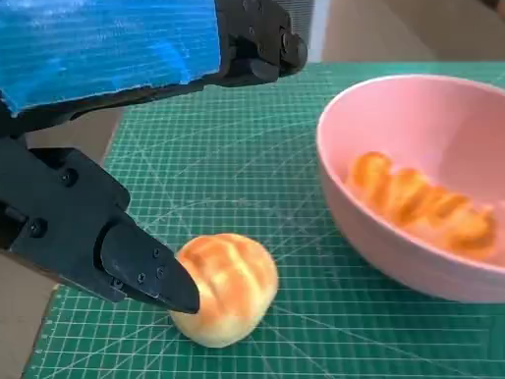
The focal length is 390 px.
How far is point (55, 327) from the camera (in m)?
0.27
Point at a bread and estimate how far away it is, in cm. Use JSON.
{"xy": [232, 268], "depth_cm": 23.9}
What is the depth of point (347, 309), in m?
0.27
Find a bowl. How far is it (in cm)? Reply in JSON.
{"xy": [465, 133], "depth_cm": 32.4}
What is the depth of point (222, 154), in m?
0.40
